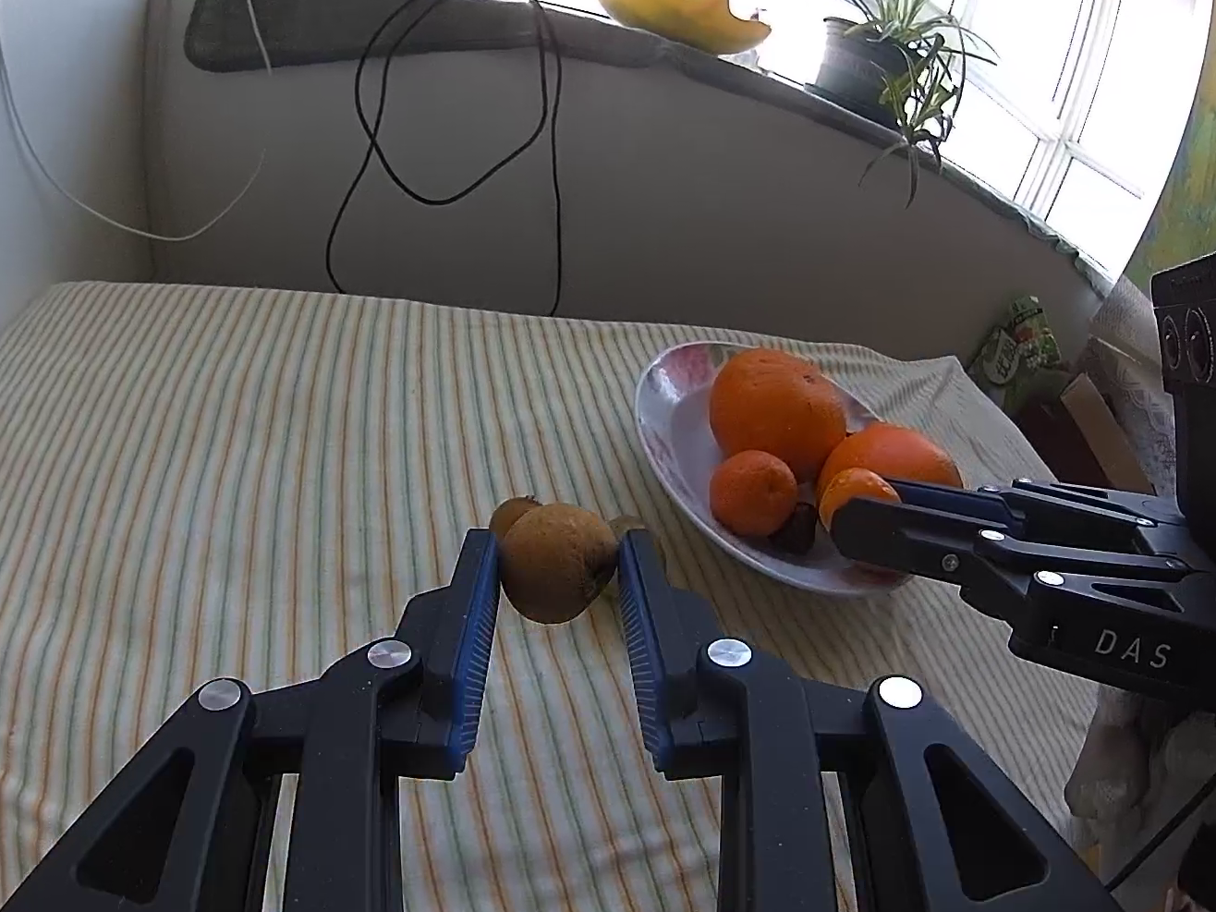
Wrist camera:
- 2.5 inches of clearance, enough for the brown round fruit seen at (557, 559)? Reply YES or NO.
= YES
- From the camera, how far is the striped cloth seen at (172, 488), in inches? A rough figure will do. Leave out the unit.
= 8
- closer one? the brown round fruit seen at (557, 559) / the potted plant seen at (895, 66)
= brown round fruit
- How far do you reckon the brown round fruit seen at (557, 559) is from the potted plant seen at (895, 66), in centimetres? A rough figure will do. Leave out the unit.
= 63
